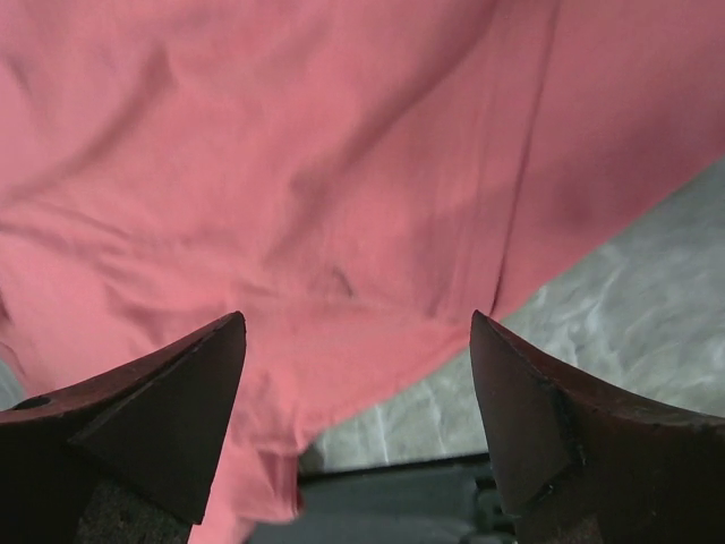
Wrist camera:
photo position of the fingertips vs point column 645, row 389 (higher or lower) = Higher.
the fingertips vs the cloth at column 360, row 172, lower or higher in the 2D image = Lower.
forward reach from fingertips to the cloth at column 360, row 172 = 3 inches.
